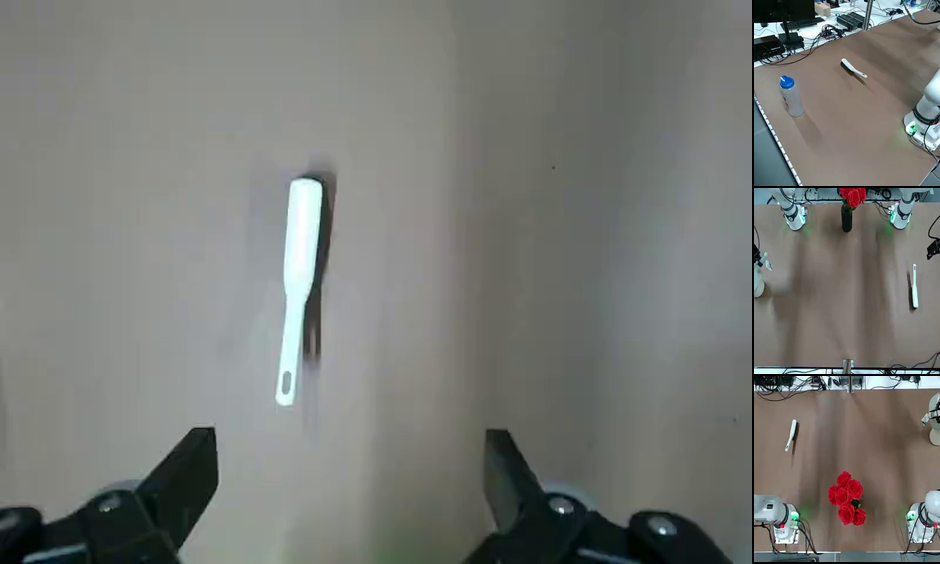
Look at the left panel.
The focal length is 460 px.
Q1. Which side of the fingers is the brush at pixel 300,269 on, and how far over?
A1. left 9.5cm

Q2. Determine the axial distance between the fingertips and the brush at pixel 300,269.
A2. approximately 42.0cm

